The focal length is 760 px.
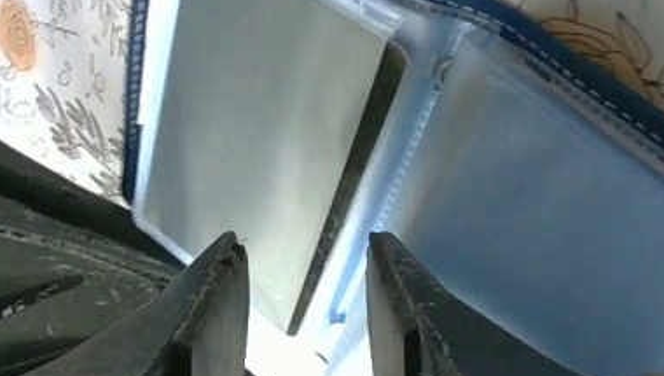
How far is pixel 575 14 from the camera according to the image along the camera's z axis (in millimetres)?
127

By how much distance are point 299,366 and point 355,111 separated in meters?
0.087

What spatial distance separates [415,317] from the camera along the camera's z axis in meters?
0.099

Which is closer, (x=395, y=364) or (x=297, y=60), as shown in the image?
(x=395, y=364)

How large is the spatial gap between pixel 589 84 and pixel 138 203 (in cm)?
12.7

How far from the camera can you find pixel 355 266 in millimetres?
166

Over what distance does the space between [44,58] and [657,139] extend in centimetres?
21.2

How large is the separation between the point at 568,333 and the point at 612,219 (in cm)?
2.2

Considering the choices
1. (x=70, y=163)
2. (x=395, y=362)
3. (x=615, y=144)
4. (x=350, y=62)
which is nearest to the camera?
(x=395, y=362)

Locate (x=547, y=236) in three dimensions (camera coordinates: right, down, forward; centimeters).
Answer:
(3.7, 0.8, 13.0)

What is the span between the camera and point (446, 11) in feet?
0.437

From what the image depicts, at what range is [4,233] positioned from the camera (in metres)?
0.175

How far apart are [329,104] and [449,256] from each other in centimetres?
3.8

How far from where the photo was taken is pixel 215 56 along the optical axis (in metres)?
0.167

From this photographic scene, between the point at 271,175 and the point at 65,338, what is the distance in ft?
0.243

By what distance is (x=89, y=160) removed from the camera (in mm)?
259

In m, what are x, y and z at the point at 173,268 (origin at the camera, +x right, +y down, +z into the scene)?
(-0.042, 0.021, 0.201)

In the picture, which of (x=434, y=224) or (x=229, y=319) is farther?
(x=434, y=224)

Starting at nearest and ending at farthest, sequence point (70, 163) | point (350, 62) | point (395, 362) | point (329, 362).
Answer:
point (395, 362) → point (350, 62) → point (329, 362) → point (70, 163)

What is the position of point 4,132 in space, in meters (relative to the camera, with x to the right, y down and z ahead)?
(-0.134, -0.023, 0.304)

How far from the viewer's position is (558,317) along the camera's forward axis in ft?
0.433

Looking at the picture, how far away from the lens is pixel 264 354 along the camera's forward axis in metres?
0.216

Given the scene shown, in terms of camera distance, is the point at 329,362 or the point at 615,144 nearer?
the point at 615,144
